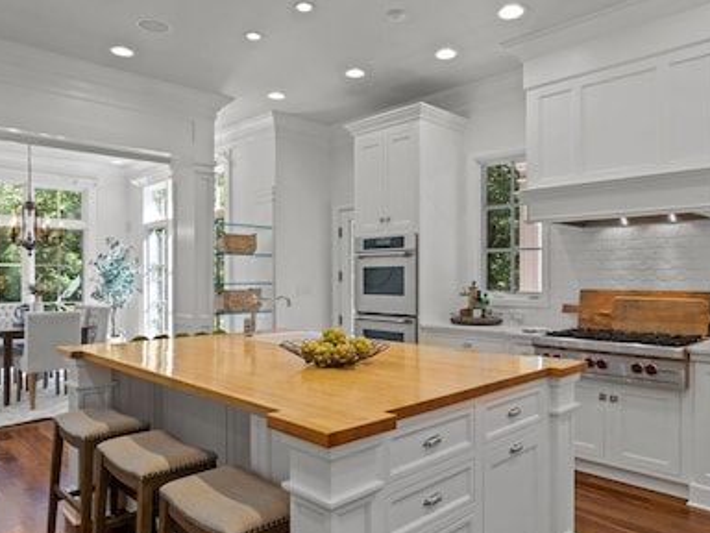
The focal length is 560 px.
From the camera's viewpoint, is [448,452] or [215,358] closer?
[448,452]

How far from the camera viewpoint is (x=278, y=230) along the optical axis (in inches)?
242

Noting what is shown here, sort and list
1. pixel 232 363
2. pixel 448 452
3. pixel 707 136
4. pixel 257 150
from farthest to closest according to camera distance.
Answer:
pixel 257 150 > pixel 707 136 > pixel 232 363 > pixel 448 452

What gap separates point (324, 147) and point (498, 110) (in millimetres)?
2279

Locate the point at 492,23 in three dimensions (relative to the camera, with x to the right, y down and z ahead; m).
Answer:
(0.94, -1.65, 3.86)

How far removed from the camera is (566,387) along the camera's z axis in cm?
239

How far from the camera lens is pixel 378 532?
5.15 ft

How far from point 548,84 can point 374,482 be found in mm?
3343

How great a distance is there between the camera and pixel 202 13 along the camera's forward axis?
12.4 ft

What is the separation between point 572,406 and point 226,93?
4.29 metres

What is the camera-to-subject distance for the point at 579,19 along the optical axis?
3711 mm

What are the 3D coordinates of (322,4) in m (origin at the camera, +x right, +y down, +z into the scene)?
(-0.20, -1.67, 3.64)

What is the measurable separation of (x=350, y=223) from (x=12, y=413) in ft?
12.6

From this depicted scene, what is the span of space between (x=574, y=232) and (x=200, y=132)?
11.4 feet

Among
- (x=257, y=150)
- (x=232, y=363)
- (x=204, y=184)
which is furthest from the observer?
(x=257, y=150)

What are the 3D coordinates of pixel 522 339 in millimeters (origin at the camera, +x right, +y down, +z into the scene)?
(1170, 511, 3922)

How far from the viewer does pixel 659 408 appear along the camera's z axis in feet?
10.8

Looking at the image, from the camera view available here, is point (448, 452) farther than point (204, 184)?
No

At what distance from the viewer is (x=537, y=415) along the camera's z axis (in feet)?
7.49

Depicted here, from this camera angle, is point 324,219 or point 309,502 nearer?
point 309,502

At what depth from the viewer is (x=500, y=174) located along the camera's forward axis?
499 cm

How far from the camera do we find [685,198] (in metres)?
3.30

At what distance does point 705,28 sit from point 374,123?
8.53 feet
